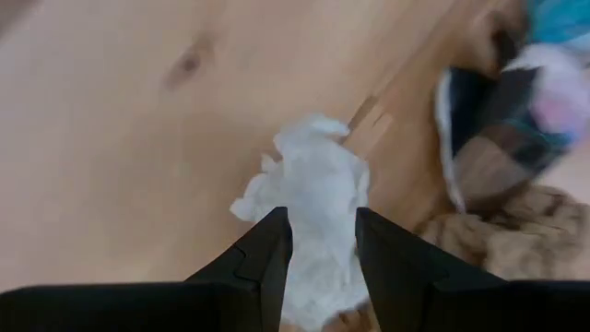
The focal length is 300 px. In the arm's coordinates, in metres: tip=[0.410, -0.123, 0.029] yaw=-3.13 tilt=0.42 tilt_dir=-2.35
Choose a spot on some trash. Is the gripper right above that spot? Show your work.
Trash: at (314, 183)
Spot straight below the gripper: (306, 210)
Error right in the picture ~ 0.004 m
Error up in the picture ~ 0.012 m
Picture right, in the arm's axes = (cos(yaw), sin(yaw)) = (cos(-3.13), sin(-3.13)) = (-1.000, -0.012)
Picture up, in the arm's axes = (-sin(yaw), cos(yaw)) = (0.012, -1.000)
Move = error right * picture right + error up * picture up = 0.004 * (-1.000, -0.012) + 0.012 * (0.012, -1.000) = (-0.004, -0.012) m
Goal = tip + move = (0.410, -0.123) + (-0.004, -0.012) = (0.406, -0.135) m
Distance to move = sqrt((-0.004)**2 + (-0.012)**2) = 0.013 m
Lined up (within 0.02 m)? 0.013 < 0.02, so yes
